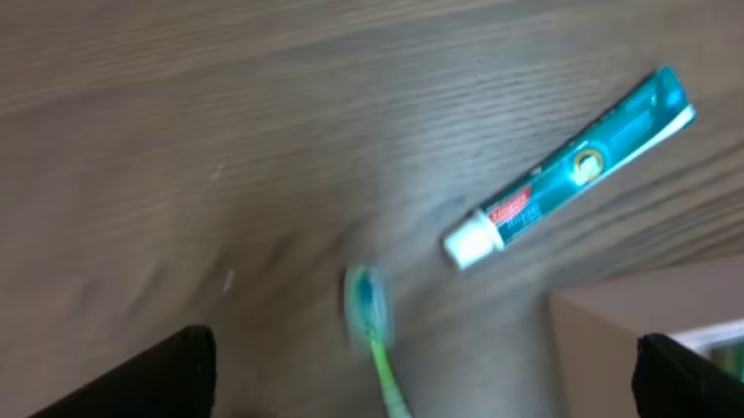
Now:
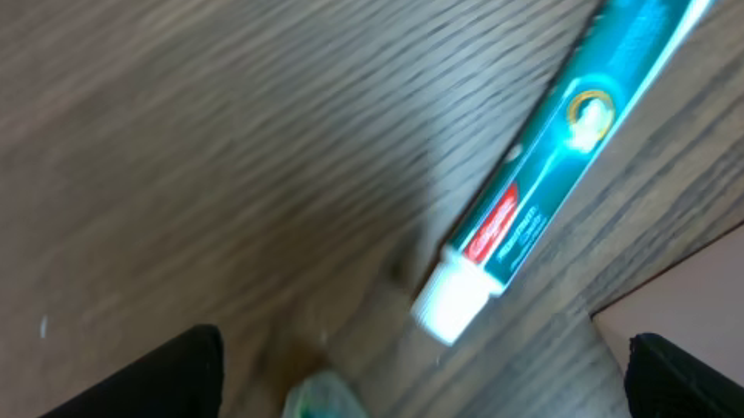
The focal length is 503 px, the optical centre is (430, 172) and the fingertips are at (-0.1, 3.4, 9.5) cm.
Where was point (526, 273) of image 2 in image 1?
[516, 248]
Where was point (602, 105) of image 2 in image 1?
[596, 162]
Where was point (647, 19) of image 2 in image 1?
[640, 123]
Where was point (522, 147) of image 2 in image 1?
[541, 168]
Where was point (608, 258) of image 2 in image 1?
[571, 260]
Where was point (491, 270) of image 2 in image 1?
[501, 232]
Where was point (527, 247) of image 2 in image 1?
[526, 227]
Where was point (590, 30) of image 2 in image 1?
[605, 116]
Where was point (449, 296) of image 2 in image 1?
[472, 236]
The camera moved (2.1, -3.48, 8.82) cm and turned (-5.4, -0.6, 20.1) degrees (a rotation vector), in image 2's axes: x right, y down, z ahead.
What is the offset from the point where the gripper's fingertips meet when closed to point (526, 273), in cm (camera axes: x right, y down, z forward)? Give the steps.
Same point in image 1: (516, 248)
Lens distortion: small
With the camera's turn undone = (516, 248) rotated by (5.4, 0.6, -20.1) degrees = (533, 166)
Shift in y = 166 - 273 = -107 px
Pixels from centre = 166 - 172 = -6 px
Depth = (focal length * move down - pixels from centre * move ahead) / shift = (503 * (-3.48) - (-6) * 8.82) / (-107) = (-1750.44 - (-52.92)) / (-107) = -1697.52 / (-107) = 15.9 cm
Right of the camera = (x - centre x) * depth / focal length = (526 - 430) * 15.9 / 503 = 3.0 cm
Down from the camera = (y - centre y) * depth / focal length = (273 - 172) * 15.9 / 503 = 3.2 cm
From the fingertips = (right, down, depth) - fingertips = (3.0, 3.2, 15.9) - (-0.1, 3.4, 9.5) = (3.1, -0.2, 6.4) cm
Between the fingers? no
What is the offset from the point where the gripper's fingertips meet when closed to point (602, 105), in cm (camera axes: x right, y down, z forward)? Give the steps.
Same point in image 1: (596, 162)
Lens distortion: small
With the camera's turn undone = (596, 162) rotated by (5.4, 0.6, -20.1) degrees = (582, 57)
Shift in y = 57 - 105 = -48 px
Pixels from centre = 57 - 172 = -115 px
Depth = (focal length * move down - pixels from centre * move ahead) / shift = (503 * (-3.48) - (-115) * 8.82) / (-48) = (-1750.44 - (-1014.3)) / (-48) = -736.14 / (-48) = 15.3 cm
Right of the camera = (x - centre x) * depth / focal length = (602 - 430) * 15.3 / 503 = 5.2 cm
Down from the camera = (y - centre y) * depth / focal length = (105 - 172) * 15.3 / 503 = -2.0 cm
From the fingertips = (right, down, depth) - fingertips = (5.2, -2.0, 15.3) - (-0.1, 3.4, 9.5) = (5.3, -5.4, 5.8) cm
Between the fingers? no
